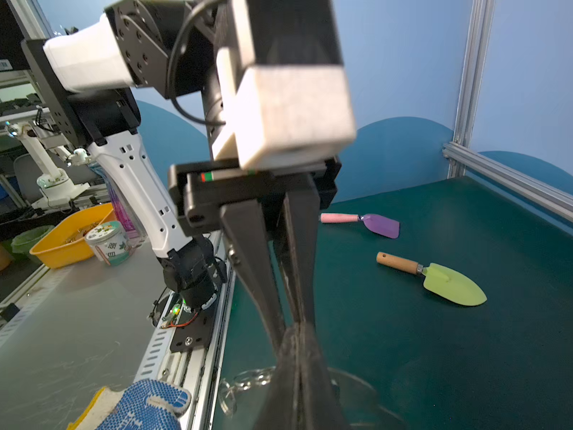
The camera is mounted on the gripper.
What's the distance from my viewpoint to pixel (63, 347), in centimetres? around 51.0 centimetres
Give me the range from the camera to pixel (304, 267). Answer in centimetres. around 12.8 centimetres
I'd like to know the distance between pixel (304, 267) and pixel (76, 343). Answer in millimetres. around 606 millimetres
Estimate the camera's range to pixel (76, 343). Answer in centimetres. around 51.2 centimetres
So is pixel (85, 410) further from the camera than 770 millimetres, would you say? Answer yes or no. no
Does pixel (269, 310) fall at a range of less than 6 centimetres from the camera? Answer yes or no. no
